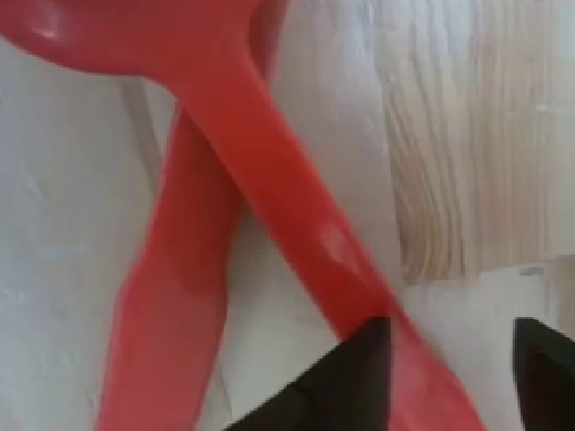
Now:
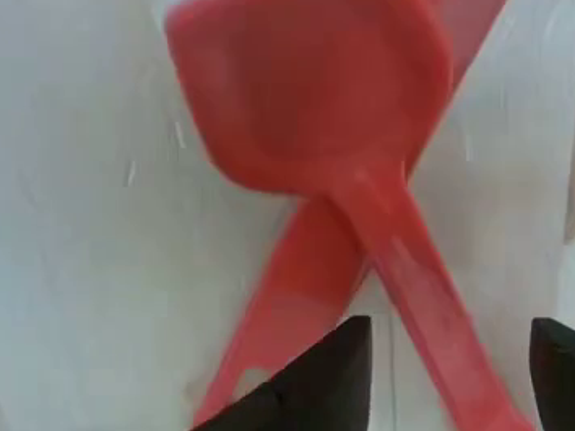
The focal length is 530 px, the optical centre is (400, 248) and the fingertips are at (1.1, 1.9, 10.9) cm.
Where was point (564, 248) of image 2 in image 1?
[406, 293]
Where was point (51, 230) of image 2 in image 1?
out of view
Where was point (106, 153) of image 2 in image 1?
out of view
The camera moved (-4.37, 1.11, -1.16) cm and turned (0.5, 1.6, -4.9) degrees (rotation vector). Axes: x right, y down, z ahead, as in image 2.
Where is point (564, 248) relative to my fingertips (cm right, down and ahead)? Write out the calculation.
In image 1: (406, 293)
Lens distortion: small
Corrected for the turn = (406, 293) rotated by (-0.5, -1.6, 4.9) degrees = (387, 297)
Disparity in x = 387 - 564 = -177 px
Pixels from centre = 387 - 400 = -13 px
Depth = (focal length · move right - pixels from centre · move ahead) / disparity = (530 · (-4.37) - (-13) · (-1.16)) / (-177) = (-2316.1 - 15.08) / (-177) = -2331.18 / (-177) = 13.2 cm
Right of the camera = (x - centre x) · depth / focal length = (564 - 400) · 13.2 / 530 = 4.1 cm
Down from the camera = (y - centre y) · depth / focal length = (248 - 248) · 13.2 / 530 = 0.0 cm
Offset = (right, down, depth) - fingertips = (4.1, 0.0, 13.2) - (1.1, 1.9, 10.9) = (3.0, -1.9, 2.3) cm
Between the fingers? no
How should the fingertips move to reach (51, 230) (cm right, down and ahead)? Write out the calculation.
In image 1: out of view, so can't triangulate
Estimated depth ≈ 10.9 cm
Right of the camera = (x - centre x) · depth / focal length = (51 - 400) · 10.9 / 530 = -7.2 cm
Down from the camera = (y - centre y) · depth / focal length = (230 - 248) · 10.9 / 530 = -0.4 cm
Offset = (right, down, depth) - fingertips = (-7.2, -0.4, 10.9) - (1.1, 1.9, 10.9) = (-8.3, -2.3, 0.0) cm
Between the fingers? no
